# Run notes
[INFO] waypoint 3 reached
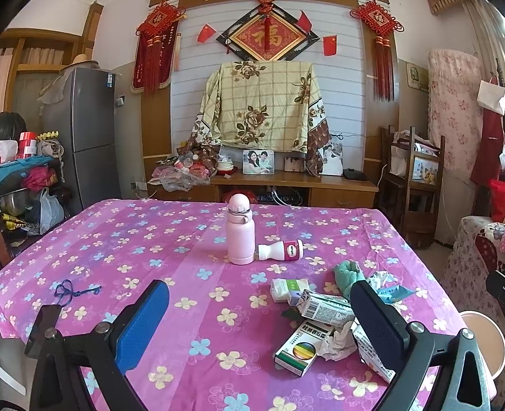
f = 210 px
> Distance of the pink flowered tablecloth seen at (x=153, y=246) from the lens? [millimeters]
588
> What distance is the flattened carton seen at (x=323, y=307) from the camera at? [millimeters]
278
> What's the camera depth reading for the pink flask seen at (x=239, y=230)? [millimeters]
479
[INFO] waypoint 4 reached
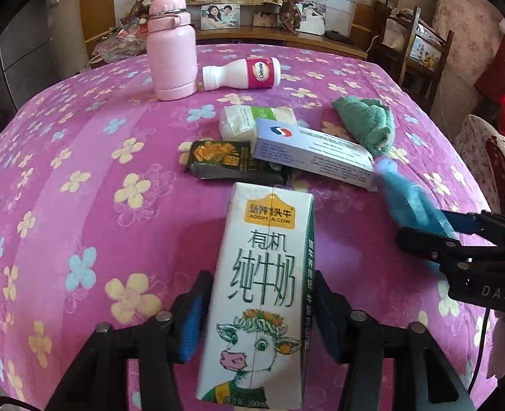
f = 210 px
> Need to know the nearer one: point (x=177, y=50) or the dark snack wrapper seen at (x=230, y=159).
dark snack wrapper seen at (x=230, y=159)
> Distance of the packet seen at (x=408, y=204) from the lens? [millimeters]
127
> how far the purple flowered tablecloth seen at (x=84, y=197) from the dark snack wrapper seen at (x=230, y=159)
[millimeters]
151
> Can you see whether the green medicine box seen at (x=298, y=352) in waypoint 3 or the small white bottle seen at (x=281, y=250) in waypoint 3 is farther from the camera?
small white bottle
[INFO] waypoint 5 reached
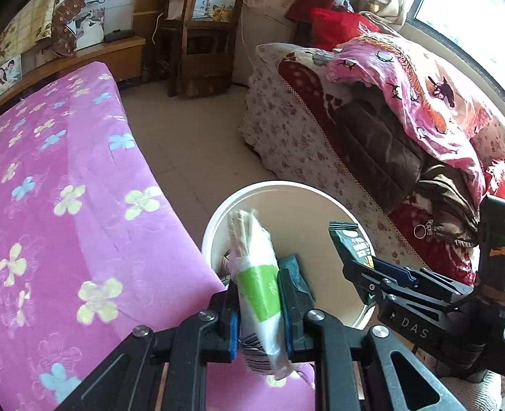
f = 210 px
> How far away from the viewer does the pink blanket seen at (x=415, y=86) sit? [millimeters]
391
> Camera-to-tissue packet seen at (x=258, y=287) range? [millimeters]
86
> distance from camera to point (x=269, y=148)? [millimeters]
824
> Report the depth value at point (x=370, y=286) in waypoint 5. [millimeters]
137
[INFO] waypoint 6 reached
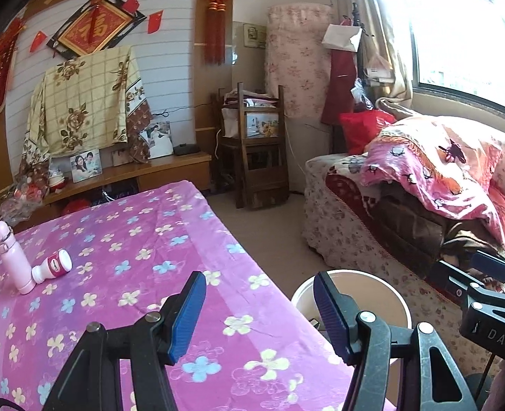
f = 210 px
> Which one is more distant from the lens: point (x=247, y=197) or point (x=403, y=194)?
point (x=247, y=197)
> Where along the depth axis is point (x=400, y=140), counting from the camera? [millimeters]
583
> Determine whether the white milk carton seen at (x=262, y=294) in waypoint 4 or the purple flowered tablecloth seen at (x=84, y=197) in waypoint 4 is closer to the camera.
white milk carton
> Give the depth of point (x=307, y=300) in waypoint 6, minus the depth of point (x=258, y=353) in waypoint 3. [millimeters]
167
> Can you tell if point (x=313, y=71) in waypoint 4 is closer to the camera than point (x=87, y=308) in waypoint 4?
no
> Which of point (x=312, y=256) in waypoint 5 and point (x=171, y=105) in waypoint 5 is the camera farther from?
point (x=171, y=105) in waypoint 5
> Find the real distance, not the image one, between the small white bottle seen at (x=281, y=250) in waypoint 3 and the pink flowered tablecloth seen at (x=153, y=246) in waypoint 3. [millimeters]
377
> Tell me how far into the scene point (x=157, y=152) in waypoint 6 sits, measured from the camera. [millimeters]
1545
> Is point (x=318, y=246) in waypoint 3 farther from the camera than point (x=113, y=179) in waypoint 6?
no
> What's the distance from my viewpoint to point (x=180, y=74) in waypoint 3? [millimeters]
1627
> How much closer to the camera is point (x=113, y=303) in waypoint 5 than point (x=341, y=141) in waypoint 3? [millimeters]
1566
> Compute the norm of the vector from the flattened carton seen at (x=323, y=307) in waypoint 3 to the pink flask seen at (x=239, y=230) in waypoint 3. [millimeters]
259
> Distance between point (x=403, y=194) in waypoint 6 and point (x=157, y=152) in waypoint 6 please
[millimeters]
1623
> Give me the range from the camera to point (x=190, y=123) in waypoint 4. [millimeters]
229
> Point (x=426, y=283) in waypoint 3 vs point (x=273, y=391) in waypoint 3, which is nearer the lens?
point (x=273, y=391) in waypoint 3
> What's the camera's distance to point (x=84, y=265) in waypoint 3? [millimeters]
464
